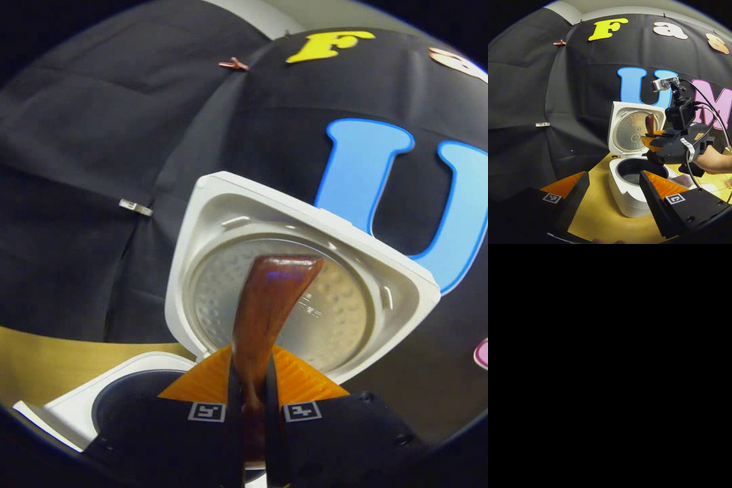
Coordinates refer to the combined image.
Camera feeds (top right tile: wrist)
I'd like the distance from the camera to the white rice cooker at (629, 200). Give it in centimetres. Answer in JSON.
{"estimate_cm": 19.1}

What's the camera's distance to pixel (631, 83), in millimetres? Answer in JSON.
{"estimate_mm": 549}

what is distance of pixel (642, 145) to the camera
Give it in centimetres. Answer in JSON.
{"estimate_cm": 46.3}

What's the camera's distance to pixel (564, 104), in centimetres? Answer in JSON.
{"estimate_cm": 69.8}

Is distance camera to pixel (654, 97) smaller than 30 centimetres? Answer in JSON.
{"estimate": false}

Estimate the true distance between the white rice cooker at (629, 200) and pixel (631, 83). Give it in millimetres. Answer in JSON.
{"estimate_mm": 578}

